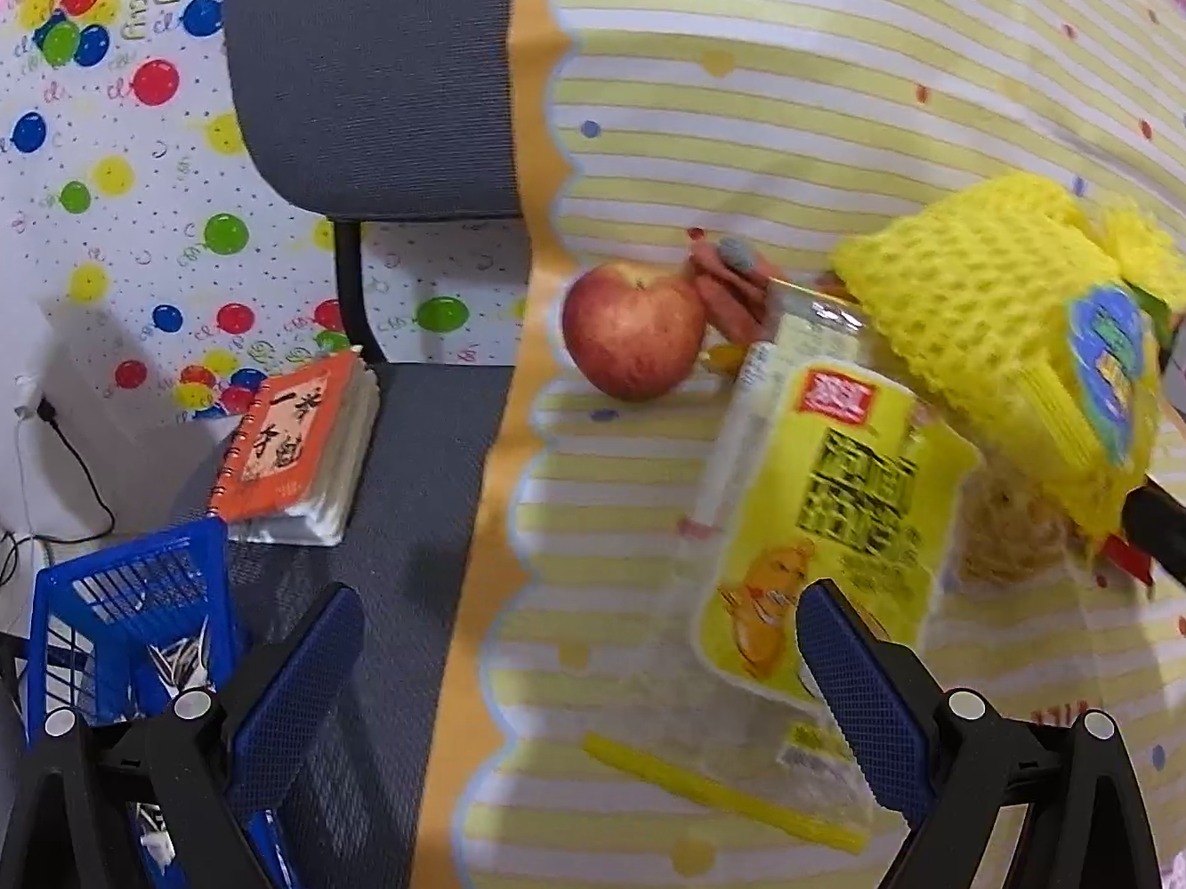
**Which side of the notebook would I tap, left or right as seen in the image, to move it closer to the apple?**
left

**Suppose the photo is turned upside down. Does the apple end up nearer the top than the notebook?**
no

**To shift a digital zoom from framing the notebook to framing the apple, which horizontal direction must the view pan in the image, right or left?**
right

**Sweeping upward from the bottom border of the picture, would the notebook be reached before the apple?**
yes

